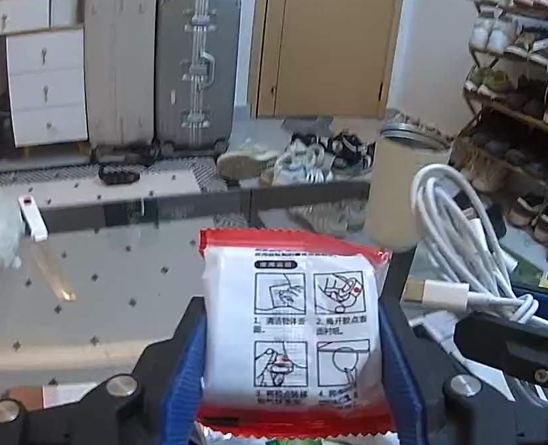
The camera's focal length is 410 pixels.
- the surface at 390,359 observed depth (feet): 0.3
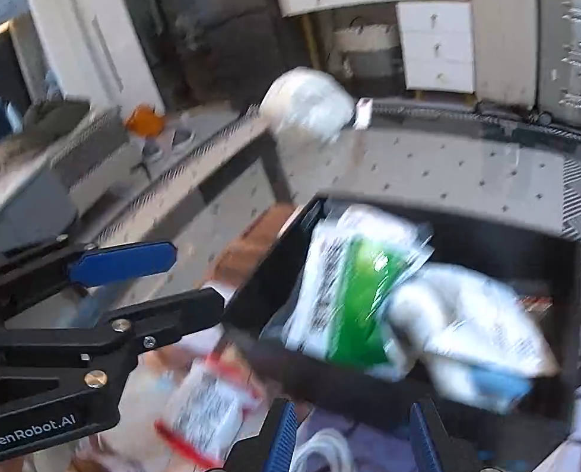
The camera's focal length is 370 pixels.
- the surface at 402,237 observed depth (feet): 0.7
